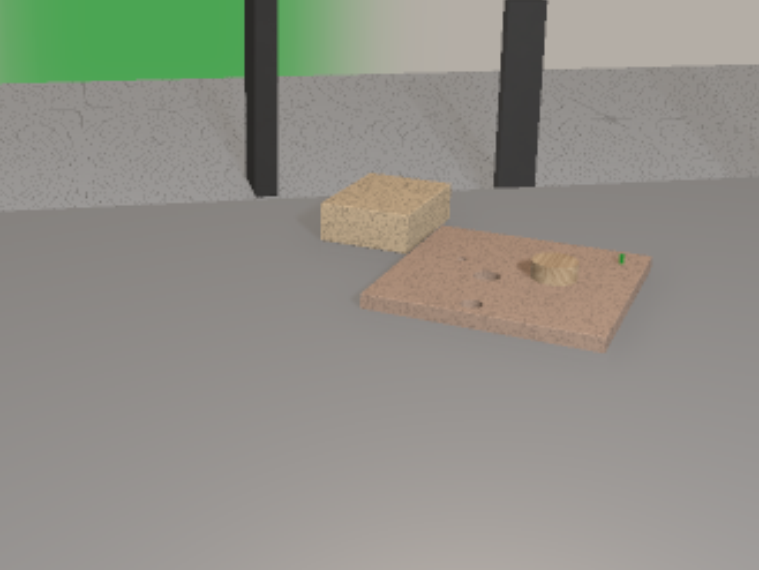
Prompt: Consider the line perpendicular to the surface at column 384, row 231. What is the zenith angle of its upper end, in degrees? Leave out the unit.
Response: 90

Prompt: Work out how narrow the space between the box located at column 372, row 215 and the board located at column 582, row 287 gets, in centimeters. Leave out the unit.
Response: 1.3

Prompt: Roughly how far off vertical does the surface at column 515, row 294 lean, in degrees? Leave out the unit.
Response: 90

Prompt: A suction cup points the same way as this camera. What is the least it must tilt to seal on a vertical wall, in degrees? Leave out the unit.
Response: 21

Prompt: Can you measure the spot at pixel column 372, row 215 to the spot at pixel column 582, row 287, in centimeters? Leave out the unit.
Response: 21.4

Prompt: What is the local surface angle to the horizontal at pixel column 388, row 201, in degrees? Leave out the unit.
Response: 1

